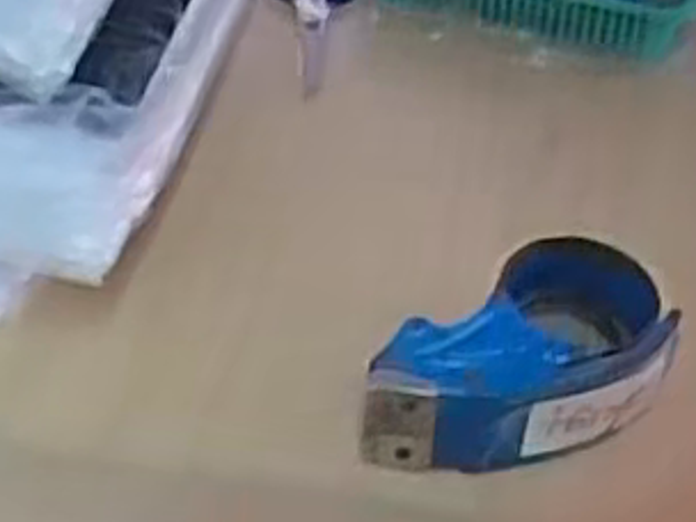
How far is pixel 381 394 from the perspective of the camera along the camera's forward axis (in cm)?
63.7

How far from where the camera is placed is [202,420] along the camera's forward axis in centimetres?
69.6

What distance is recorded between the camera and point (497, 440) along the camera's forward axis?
2.136 ft

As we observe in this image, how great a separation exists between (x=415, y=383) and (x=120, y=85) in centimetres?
19.5

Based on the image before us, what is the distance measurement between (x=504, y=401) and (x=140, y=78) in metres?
0.228

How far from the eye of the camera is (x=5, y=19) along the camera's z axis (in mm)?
575

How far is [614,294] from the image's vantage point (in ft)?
2.378

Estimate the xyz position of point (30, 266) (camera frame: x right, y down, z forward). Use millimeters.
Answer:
(-153, 2, 686)

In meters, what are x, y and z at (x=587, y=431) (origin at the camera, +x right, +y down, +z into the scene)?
(0.116, 0.083, 0.670)

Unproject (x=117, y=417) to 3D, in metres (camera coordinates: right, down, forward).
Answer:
(-0.109, 0.074, 0.682)

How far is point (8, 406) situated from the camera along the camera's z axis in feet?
2.242

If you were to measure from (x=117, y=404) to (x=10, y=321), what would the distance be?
7.5 cm

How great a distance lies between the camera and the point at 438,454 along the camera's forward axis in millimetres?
660

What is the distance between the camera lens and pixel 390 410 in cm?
64.6

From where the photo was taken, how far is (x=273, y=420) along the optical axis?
2.321 ft
